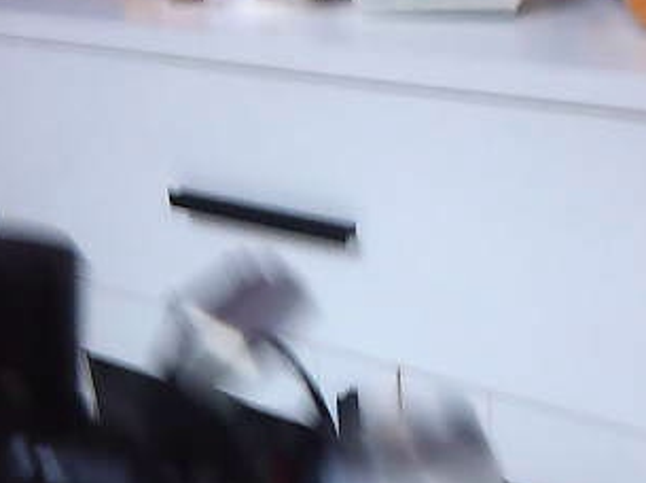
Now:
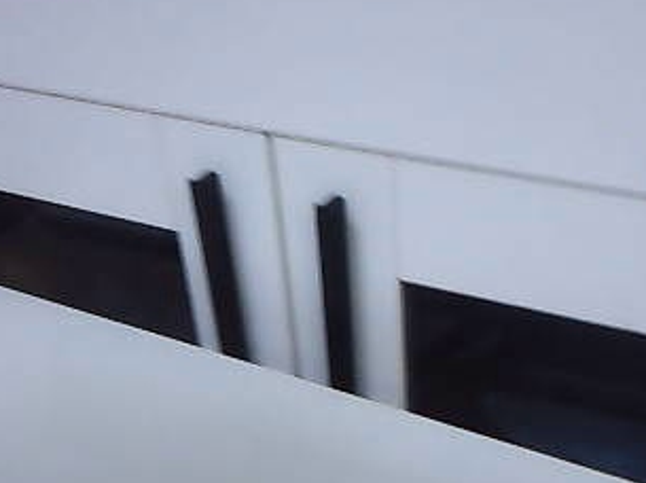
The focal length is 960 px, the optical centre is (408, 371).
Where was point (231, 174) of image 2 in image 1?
[368, 393]
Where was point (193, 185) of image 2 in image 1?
[339, 399]
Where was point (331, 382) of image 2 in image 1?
out of view
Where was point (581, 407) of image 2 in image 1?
out of view
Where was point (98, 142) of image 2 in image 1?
[269, 361]
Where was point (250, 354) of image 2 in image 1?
out of view
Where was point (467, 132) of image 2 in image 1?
[544, 385]
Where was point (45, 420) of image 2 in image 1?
out of view
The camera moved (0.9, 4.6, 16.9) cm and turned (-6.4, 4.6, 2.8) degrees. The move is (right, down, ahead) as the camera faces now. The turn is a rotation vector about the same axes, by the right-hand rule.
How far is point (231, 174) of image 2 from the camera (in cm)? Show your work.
In image 1: (368, 393)
Lens distortion: small
Corrected for the turn = (368, 393) rotated by (6.4, -4.6, -2.8) degrees = (289, 289)
Parallax in y = 289 − 174 = 115 px
Pixels from centre = 289 − 371 = -82 px
Depth = (focal length × move down − pixels from centre × move ahead) / parallax = (960 × 4.6 − (-82) × 16.9) / 115 = (4416 − (-1385.8)) / 115 = 5801.8 / 115 = 50.5 cm
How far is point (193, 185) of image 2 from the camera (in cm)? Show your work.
In image 1: (339, 399)
Lens distortion: small
Corrected for the turn = (339, 399) rotated by (6.4, -4.6, -2.8) degrees = (259, 297)
Parallax in y = 297 − 185 = 112 px
Pixels from centre = 297 − 371 = -74 px
Depth = (focal length × move down − pixels from centre × move ahead) / parallax = (960 × 4.6 − (-74) × 16.9) / 112 = (4416 − (-1250.6)) / 112 = 5666.6 / 112 = 50.6 cm
